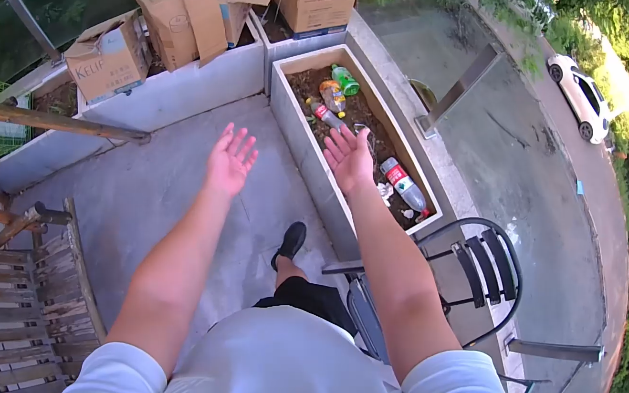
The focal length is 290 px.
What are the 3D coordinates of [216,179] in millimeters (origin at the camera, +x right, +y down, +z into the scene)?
(-177, -29, 509)

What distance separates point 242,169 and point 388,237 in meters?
0.320

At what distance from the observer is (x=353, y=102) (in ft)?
4.893

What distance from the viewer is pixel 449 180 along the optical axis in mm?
1280

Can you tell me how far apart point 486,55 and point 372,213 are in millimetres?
1074

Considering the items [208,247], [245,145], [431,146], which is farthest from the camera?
[431,146]

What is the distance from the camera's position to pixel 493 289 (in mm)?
963

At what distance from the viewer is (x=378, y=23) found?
6.369ft

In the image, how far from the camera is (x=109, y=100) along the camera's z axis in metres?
1.159

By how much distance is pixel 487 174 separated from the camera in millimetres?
1937

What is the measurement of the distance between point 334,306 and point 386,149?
90.6cm

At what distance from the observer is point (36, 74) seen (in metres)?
1.088

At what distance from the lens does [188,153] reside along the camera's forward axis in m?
1.592

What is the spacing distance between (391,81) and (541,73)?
1.736 metres

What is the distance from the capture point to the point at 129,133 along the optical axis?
1442mm

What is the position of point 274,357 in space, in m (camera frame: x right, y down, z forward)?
(-0.045, 0.210, 0.335)

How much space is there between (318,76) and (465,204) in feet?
3.364

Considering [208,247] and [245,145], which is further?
[245,145]

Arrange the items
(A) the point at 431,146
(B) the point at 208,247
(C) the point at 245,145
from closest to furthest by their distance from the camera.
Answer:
(B) the point at 208,247
(C) the point at 245,145
(A) the point at 431,146

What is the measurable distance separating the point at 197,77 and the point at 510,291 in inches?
68.15

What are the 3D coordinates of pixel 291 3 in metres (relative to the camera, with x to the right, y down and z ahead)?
(-0.086, -0.870, 1.120)

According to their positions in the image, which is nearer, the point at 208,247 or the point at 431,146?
the point at 208,247
